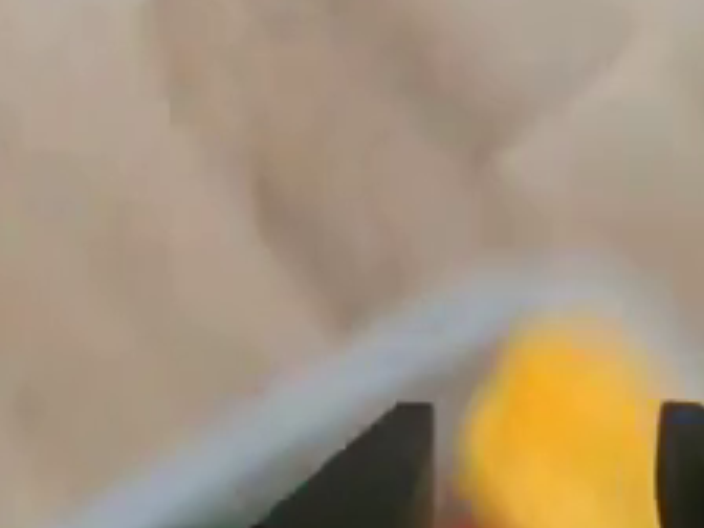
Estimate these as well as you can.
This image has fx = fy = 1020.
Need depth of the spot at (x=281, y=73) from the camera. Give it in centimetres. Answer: 23.2 centimetres.
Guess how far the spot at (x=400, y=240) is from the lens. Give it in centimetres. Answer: 22.7 centimetres.
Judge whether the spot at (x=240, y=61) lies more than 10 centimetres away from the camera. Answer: Yes.
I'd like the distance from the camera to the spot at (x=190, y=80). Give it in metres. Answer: 0.241 metres.
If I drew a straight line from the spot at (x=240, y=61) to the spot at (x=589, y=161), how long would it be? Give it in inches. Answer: 3.3 inches.
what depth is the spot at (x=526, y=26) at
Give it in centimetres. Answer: 21.0 centimetres.
